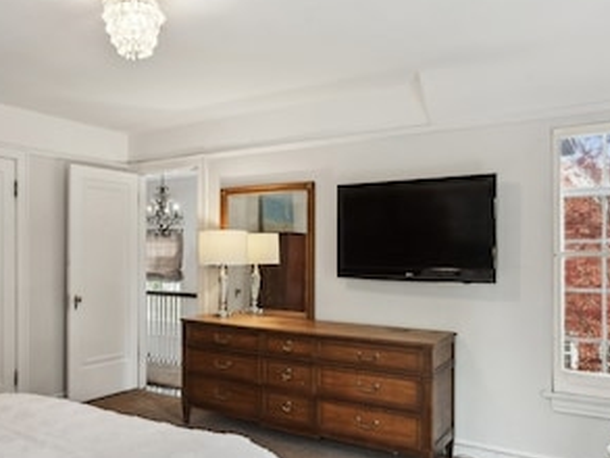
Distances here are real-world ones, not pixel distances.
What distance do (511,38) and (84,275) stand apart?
368cm

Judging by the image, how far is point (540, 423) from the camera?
3.67m

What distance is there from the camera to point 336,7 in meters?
2.71

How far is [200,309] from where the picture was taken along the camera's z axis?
4.88m

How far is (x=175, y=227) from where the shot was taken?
23.4 ft

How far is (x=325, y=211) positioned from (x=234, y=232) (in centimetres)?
73

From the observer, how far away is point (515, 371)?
3.74m

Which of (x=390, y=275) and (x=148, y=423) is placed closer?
(x=148, y=423)

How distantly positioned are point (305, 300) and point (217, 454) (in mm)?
2552

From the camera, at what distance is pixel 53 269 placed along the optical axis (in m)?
4.56

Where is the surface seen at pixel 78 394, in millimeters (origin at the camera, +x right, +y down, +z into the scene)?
(-1975, 1437, 4635)

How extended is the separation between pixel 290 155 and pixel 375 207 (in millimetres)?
883

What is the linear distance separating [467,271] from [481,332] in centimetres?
42

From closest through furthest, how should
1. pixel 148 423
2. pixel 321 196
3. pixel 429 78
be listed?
pixel 148 423, pixel 429 78, pixel 321 196

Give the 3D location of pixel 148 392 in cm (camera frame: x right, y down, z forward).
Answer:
(-151, 156, 519)

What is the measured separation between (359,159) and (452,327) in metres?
1.37

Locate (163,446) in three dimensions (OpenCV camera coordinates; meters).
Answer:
(-0.52, 0.79, 1.97)

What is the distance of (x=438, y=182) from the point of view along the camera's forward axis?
3909mm

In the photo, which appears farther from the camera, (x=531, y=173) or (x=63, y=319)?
(x=63, y=319)

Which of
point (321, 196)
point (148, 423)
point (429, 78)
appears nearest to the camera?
point (148, 423)

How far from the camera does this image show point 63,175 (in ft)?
15.4

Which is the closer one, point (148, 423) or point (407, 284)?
point (148, 423)

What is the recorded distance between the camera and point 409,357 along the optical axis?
3.47 m
